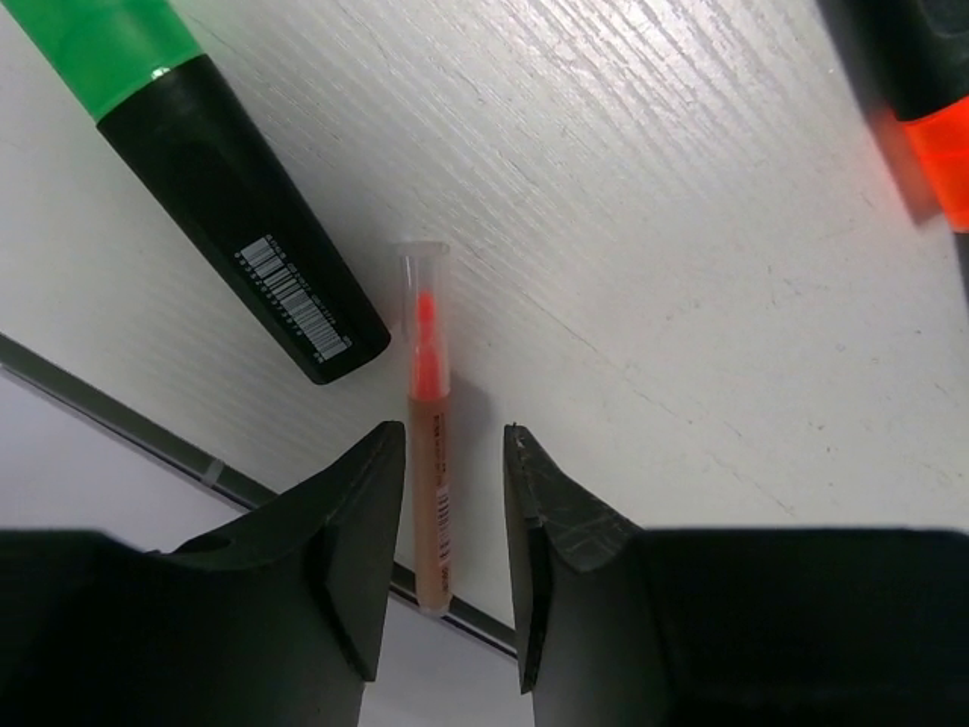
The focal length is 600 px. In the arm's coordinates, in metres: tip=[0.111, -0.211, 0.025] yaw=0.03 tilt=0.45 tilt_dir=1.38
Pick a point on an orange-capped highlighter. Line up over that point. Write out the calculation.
Orange-capped highlighter: at (931, 138)
Spot straight below the gripper: (448, 412)
Gap right in the picture ≈ 0.106 m
Gap up in the picture ≈ 0.070 m
Picture right, in the arm's axes = (cos(yaw), sin(yaw)) = (cos(0.03), sin(0.03)) = (1.000, 0.030)
Picture up, in the arm's axes = (-sin(yaw), cos(yaw)) = (-0.030, 1.000)
Move = gap right × picture right + gap up × picture up = 0.106 × (1.000, 0.030) + 0.070 × (-0.030, 1.000) = (0.104, 0.073) m
Target = tip + move = (0.111, -0.211) + (0.104, 0.073) = (0.215, -0.138) m
Distance to move = √(0.104² + 0.073²) = 0.127 m
Lined up already (within 0.02 m)? 0.127 ≥ 0.02, so no
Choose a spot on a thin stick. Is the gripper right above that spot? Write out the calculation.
Thin stick: at (430, 455)
Spot straight below the gripper: (448, 412)
Gap right in the picture ≈ -0.005 m
Gap up in the picture ≈ -0.012 m
Picture right, in the arm's axes = (cos(yaw), sin(yaw)) = (cos(0.03), sin(0.03)) = (1.000, 0.030)
Picture up, in the arm's axes = (-sin(yaw), cos(yaw)) = (-0.030, 1.000)
Move = gap right × picture right + gap up × picture up = -0.005 × (1.000, 0.030) + (-0.012) × (-0.030, 1.000) = (-0.005, -0.012) m
Target = tip + move = (0.111, -0.211) + (-0.005, -0.012) = (0.106, -0.223) m
Distance to move = √((-0.005)² + (-0.012)²) = 0.013 m
Lined up (within 0.02 m)? 0.013 < 0.02, so yes
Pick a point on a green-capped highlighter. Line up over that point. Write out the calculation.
Green-capped highlighter: at (227, 197)
Spot straight below the gripper: (448, 412)
Gap right in the picture ≈ -0.046 m
Gap up in the picture ≈ 0.058 m
Picture right, in the arm's axes = (cos(yaw), sin(yaw)) = (cos(0.03), sin(0.03)) = (1.000, 0.030)
Picture up, in the arm's axes = (-sin(yaw), cos(yaw)) = (-0.030, 1.000)
Move = gap right × picture right + gap up × picture up = -0.046 × (1.000, 0.030) + 0.058 × (-0.030, 1.000) = (-0.048, 0.057) m
Target = tip + move = (0.111, -0.211) + (-0.048, 0.057) = (0.063, -0.154) m
Distance to move = √((-0.048)² + 0.057²) = 0.075 m
Lined up already (within 0.02 m)? 0.075 ≥ 0.02, so no
